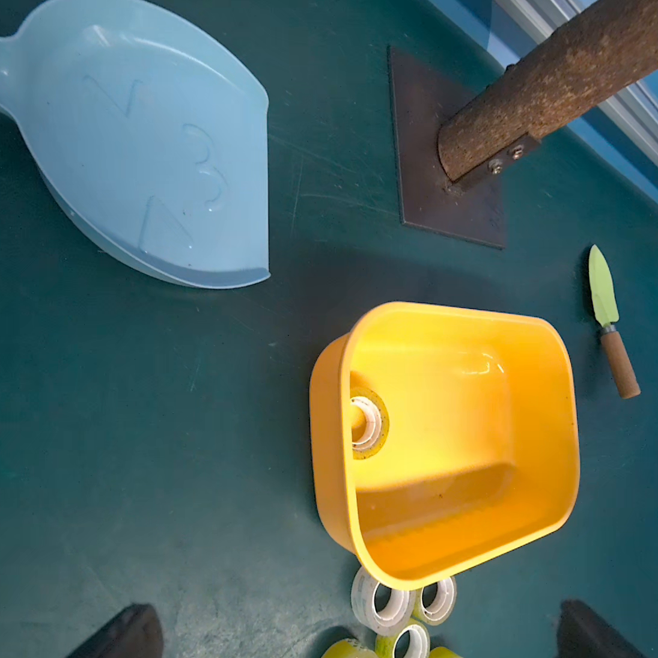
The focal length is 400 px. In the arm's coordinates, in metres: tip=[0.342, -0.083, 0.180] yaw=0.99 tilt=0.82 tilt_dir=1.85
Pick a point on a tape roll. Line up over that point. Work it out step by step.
Tape roll: at (348, 653)
Spot straight below the gripper: (193, 498)
Gap right in the picture ≈ 0.098 m
Gap up in the picture ≈ -0.101 m
Picture right, in the arm's axes = (cos(yaw), sin(yaw)) = (cos(0.99), sin(0.99)) = (0.549, 0.836)
Picture up, in the arm's axes = (-sin(yaw), cos(yaw)) = (-0.836, 0.549)
Move = gap right * picture right + gap up * picture up = 0.098 * (0.549, 0.836) + (-0.101) * (-0.836, 0.549) = (0.138, 0.026) m
Goal = tip + move = (0.342, -0.083) + (0.138, 0.026) = (0.480, -0.057) m
Length of the move = sqrt(0.138^2 + 0.026^2) = 0.140 m
Lined up before the move (within 0.02 m)? 0.140 >= 0.02, so no
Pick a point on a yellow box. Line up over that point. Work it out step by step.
Yellow box: at (464, 482)
Spot straight below the gripper: (193, 498)
Gap right in the picture ≈ 0.225 m
Gap up in the picture ≈ -0.009 m (measured parallel to the ground, though from here the point appears above the landing spot)
Picture right, in the arm's axes = (cos(yaw), sin(yaw)) = (cos(0.99), sin(0.99)) = (0.549, 0.836)
Picture up, in the arm's axes = (-sin(yaw), cos(yaw)) = (-0.836, 0.549)
Move = gap right * picture right + gap up * picture up = 0.225 * (0.549, 0.836) + (-0.009) * (-0.836, 0.549) = (0.131, 0.183) m
Goal = tip + move = (0.342, -0.083) + (0.131, 0.183) = (0.473, 0.100) m
Length of the move = sqrt(0.131^2 + 0.183^2) = 0.225 m
Lined up before the move (within 0.02 m)? 0.225 >= 0.02, so no
